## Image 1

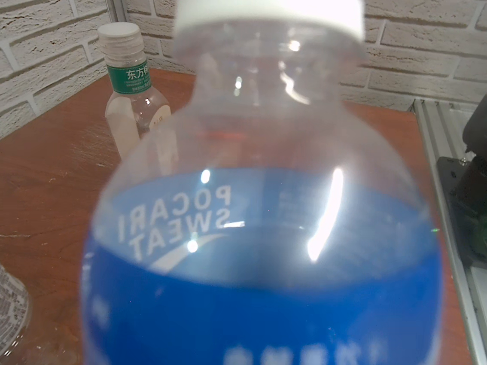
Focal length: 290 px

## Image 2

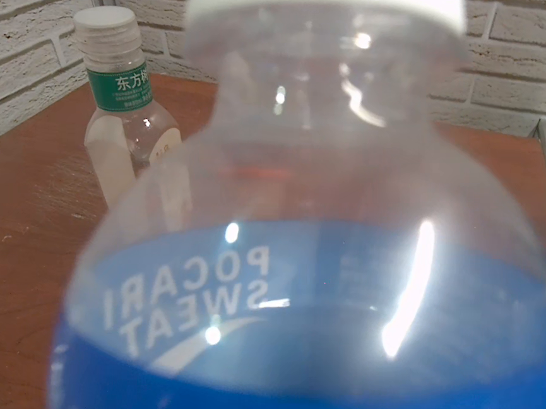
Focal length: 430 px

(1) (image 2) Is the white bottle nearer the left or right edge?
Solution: Left.
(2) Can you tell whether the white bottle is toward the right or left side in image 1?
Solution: Left.
